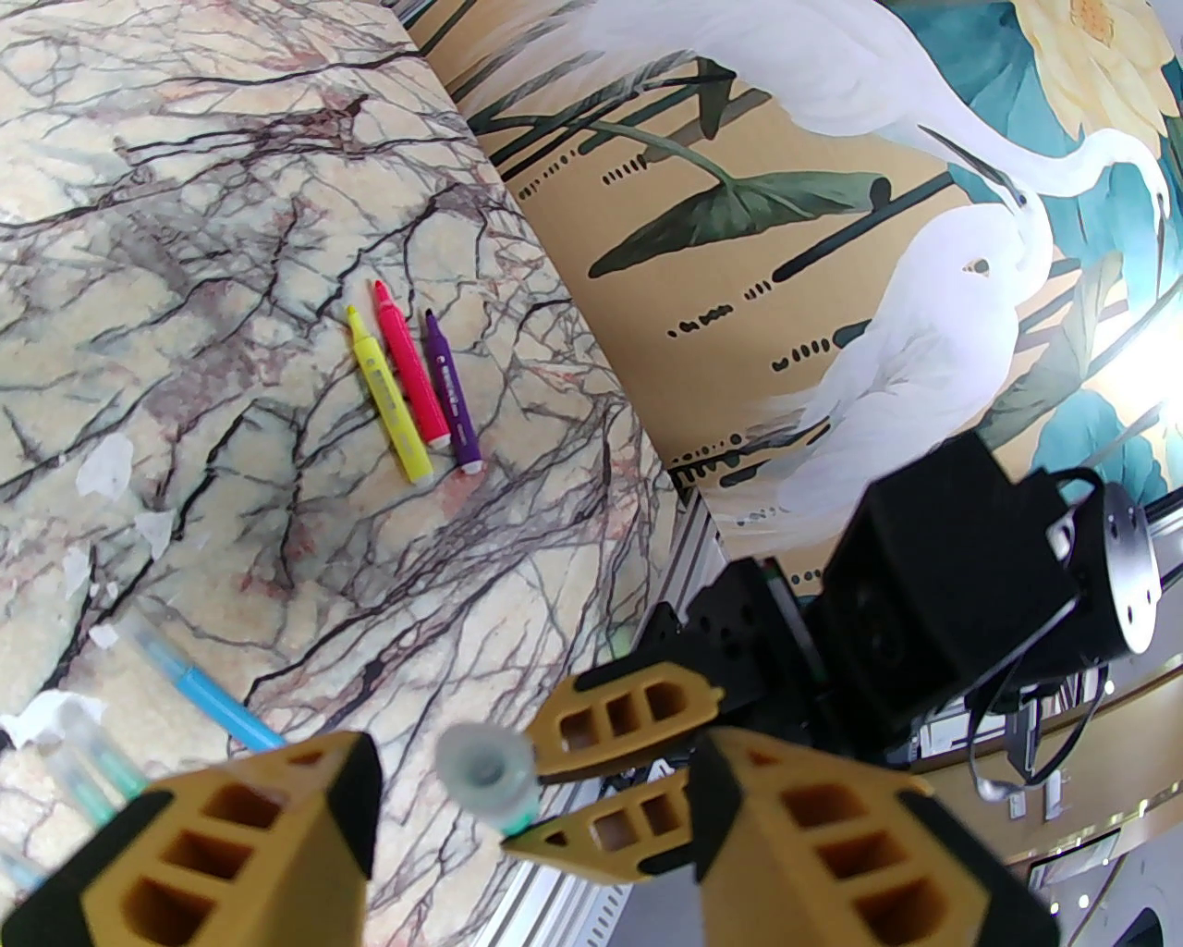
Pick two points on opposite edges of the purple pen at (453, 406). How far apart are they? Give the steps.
Real size ≈ 12.0 cm
Endpoints: (426, 314), (474, 474)
Size in the image = √((474 − 426)² + (474 − 314)²) = 167 px
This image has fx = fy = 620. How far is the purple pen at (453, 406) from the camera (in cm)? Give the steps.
Depth = focal length × real size ÷ size in the image = 620 × 12.0 ÷ 167 = 44.6 cm
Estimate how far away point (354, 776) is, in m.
0.077
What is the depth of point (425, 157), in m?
0.514
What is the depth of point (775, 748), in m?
0.077
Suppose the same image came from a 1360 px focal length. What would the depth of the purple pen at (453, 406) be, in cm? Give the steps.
Depth = focal length × real size ÷ size in the image = 1360 × 12.0 ÷ 167 = 97.7 cm
